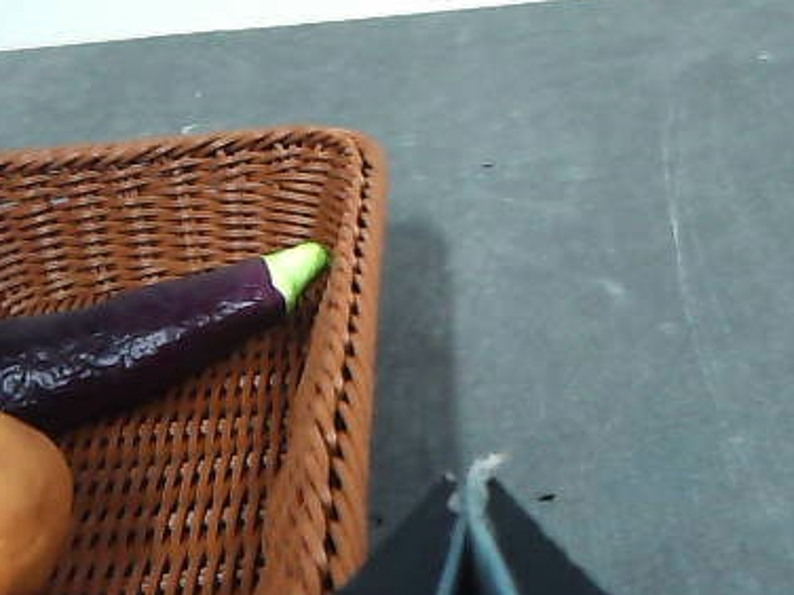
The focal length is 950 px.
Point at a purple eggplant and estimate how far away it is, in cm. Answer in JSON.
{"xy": [55, 370], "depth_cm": 29.3}
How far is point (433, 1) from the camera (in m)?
0.702
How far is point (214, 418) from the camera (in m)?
0.321
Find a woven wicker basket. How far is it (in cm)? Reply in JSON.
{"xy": [220, 501], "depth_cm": 28.6}
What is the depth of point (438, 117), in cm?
54.5
